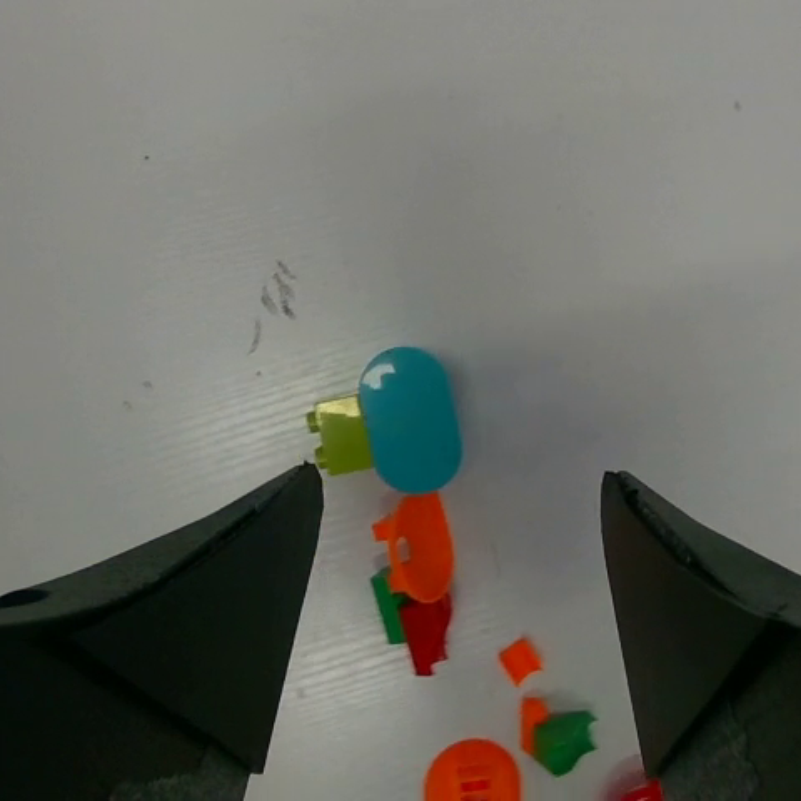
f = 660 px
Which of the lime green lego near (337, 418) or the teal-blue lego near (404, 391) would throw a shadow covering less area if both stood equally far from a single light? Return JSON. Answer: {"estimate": "the lime green lego"}
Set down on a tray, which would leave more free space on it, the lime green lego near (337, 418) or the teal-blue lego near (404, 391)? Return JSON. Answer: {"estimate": "the lime green lego"}
